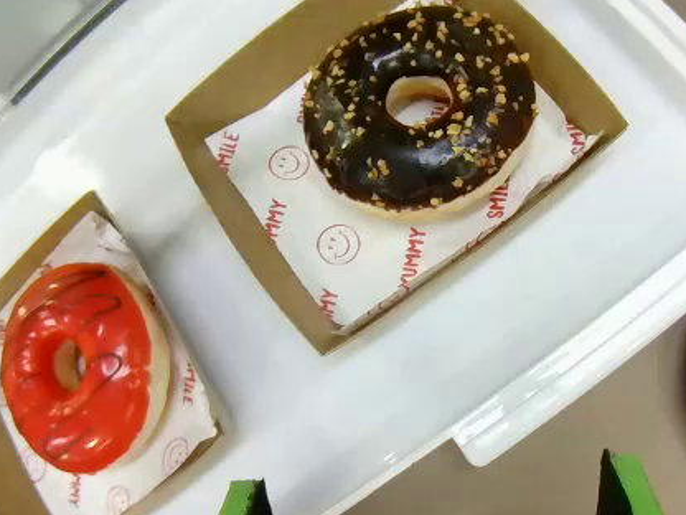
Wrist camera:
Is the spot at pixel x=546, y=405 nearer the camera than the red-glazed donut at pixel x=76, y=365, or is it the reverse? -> The spot at pixel x=546, y=405.
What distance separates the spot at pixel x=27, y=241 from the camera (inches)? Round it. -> 12in.
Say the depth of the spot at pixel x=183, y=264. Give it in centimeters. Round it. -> 27cm.
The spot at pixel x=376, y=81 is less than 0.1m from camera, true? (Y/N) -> N.
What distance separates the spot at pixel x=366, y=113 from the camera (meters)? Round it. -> 0.22m.
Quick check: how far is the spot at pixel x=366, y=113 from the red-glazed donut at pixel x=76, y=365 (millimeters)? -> 170mm.
